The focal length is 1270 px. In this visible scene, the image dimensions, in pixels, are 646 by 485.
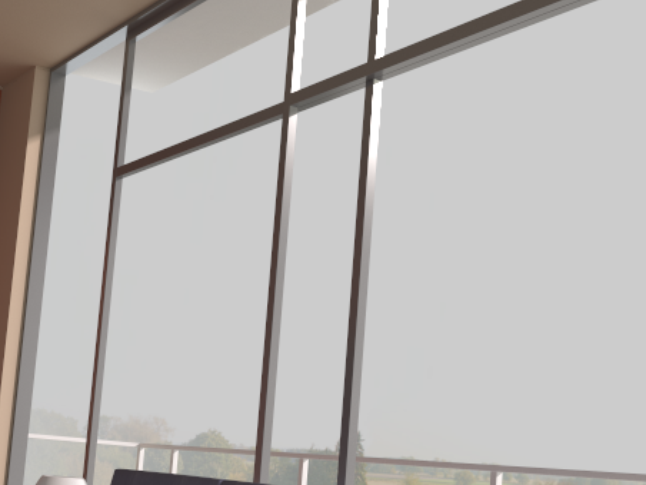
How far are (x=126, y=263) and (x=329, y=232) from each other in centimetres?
400

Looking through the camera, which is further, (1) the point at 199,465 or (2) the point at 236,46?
(1) the point at 199,465

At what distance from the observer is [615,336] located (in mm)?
23236

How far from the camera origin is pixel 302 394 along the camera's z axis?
931 inches

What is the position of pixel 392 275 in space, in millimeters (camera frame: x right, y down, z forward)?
(1295, 622, 23895)

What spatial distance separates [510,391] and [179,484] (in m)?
19.5

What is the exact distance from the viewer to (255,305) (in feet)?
79.0

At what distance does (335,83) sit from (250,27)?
1865mm

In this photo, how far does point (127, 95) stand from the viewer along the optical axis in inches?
251

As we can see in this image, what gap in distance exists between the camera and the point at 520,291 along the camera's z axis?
23.6 m

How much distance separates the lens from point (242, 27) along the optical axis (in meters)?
6.36

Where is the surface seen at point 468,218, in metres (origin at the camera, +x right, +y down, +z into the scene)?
(2.71, -0.45, 23.94)

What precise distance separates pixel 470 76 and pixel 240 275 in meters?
5.78

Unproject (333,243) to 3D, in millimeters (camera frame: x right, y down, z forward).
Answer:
(198, 31, 24124)

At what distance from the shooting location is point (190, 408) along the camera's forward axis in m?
23.8

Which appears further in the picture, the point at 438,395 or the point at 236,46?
the point at 438,395

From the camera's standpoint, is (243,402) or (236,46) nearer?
(236,46)

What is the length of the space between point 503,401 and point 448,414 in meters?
1.04

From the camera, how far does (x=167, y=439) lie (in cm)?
2378

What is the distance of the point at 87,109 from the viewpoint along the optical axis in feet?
82.6

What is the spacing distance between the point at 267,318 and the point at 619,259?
1958 centimetres
